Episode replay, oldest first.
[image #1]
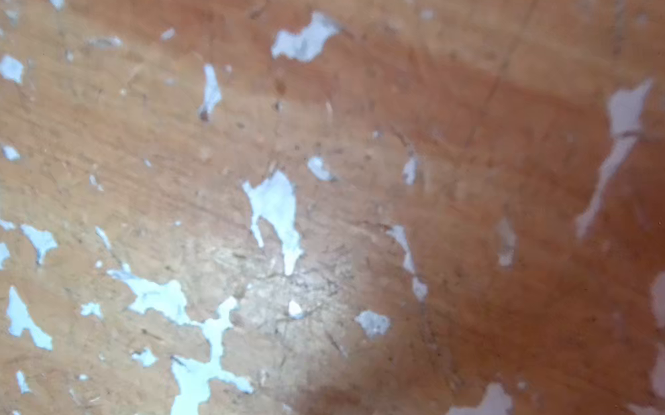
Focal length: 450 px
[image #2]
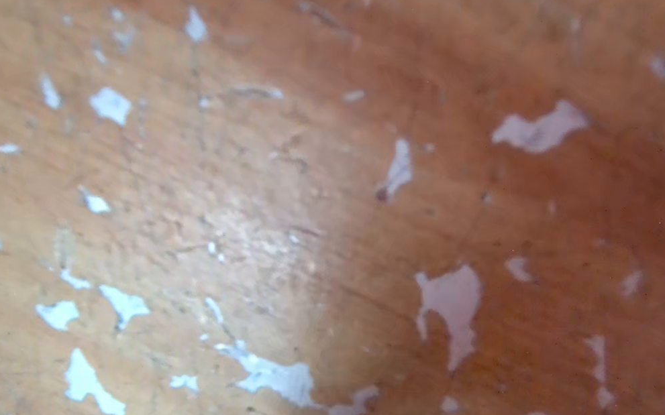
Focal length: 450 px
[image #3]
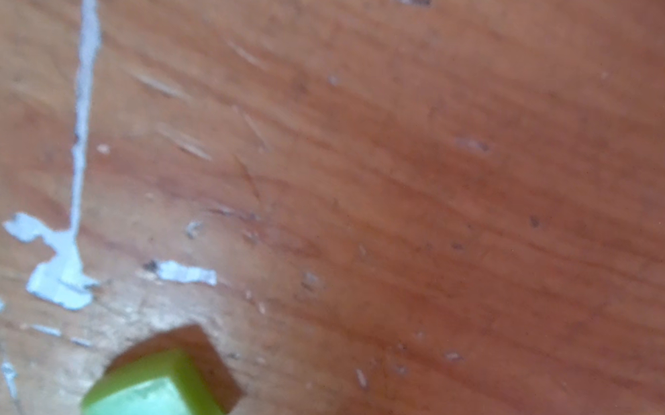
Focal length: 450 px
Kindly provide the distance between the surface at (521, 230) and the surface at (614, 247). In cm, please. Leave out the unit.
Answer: 2
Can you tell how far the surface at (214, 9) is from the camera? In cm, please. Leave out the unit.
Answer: 7
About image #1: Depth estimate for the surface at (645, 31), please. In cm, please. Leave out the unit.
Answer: 6
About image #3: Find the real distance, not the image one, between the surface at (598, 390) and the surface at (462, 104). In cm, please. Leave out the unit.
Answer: 6
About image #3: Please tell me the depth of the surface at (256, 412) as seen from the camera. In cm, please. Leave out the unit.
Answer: 9
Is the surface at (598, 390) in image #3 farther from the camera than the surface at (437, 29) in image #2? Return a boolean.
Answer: True
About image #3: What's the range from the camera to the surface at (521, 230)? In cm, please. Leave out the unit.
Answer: 8
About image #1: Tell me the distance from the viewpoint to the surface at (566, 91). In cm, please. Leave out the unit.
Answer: 7
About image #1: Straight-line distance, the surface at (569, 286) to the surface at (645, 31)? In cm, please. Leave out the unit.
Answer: 4
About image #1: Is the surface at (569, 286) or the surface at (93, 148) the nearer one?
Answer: surface at (569, 286)
